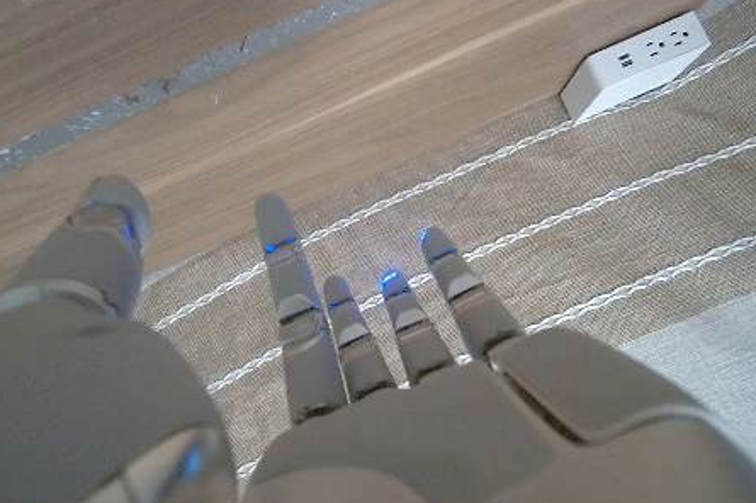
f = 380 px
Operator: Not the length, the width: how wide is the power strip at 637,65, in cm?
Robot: 6.4
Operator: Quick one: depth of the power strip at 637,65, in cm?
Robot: 42.6
